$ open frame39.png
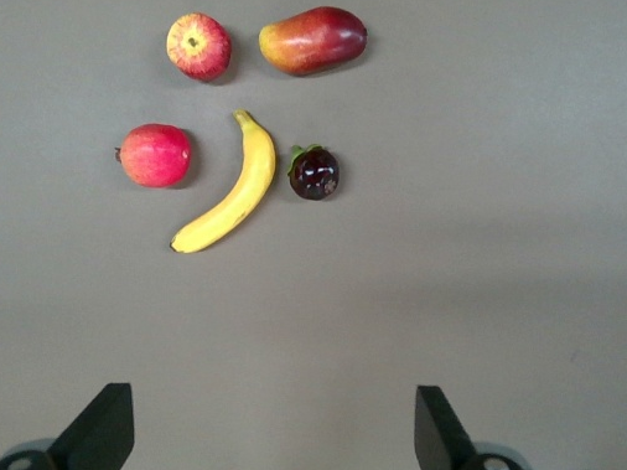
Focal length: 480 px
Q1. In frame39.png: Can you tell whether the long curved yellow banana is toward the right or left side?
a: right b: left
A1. b

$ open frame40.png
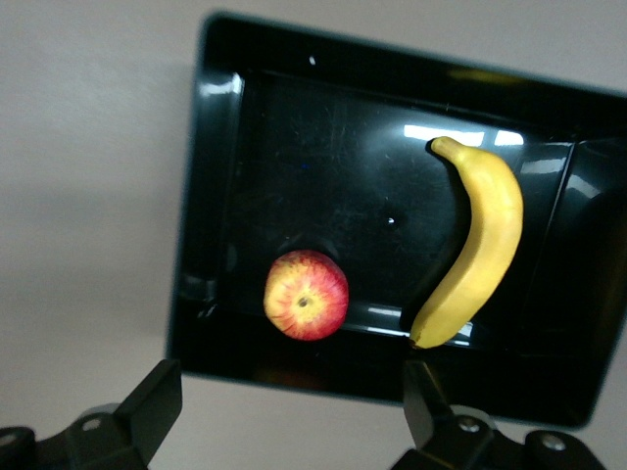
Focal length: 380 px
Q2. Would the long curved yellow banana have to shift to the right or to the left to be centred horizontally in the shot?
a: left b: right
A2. a

